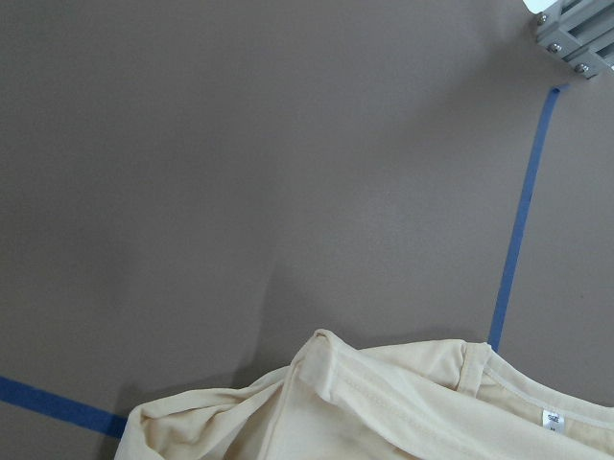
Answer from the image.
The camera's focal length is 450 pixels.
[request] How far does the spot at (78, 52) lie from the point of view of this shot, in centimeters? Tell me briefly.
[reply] The range from the camera to the spot at (78, 52) is 24.5 cm.
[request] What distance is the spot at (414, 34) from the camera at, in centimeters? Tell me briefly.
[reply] The z-distance from the camera to the spot at (414, 34) is 33.4 cm.
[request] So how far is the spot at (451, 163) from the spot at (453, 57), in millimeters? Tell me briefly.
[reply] Straight-line distance, the spot at (451, 163) to the spot at (453, 57): 87 mm.
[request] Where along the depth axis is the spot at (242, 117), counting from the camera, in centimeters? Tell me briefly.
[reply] The spot at (242, 117) sits 27.3 cm from the camera.
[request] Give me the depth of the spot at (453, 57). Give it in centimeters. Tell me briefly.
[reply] The spot at (453, 57) is at a depth of 34.4 cm.
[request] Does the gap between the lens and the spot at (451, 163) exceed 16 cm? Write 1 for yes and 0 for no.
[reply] 1
